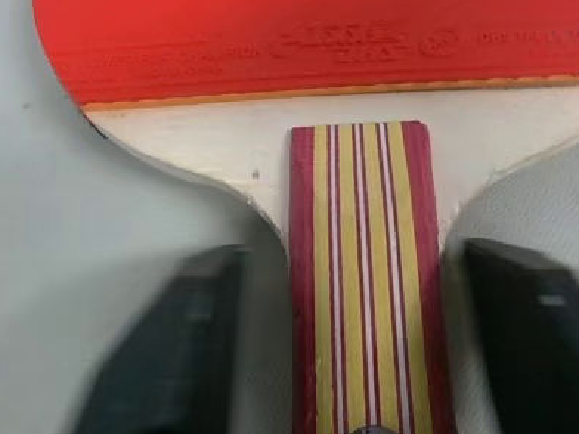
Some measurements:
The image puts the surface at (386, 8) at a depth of 118 mm.
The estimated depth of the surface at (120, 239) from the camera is 119 mm.
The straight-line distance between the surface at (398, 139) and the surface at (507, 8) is 38 mm.
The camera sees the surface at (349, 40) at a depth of 116 mm.
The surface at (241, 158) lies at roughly 113 mm from the camera.
